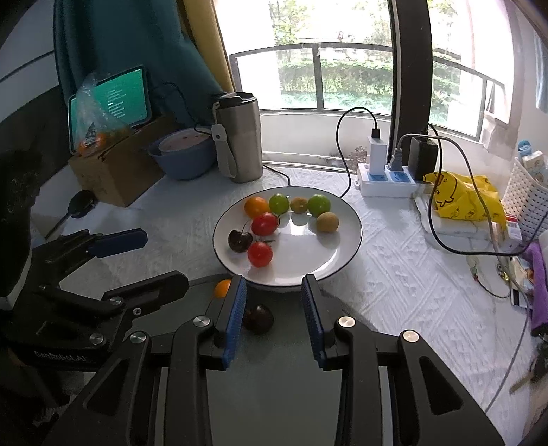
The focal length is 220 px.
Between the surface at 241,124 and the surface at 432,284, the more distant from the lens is the surface at 241,124.
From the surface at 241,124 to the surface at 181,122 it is 287 mm.
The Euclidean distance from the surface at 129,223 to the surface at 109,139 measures 190 mm.
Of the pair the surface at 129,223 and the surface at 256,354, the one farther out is the surface at 129,223.
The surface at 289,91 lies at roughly 1647 mm from the camera.
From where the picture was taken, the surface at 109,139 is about 333 mm away.
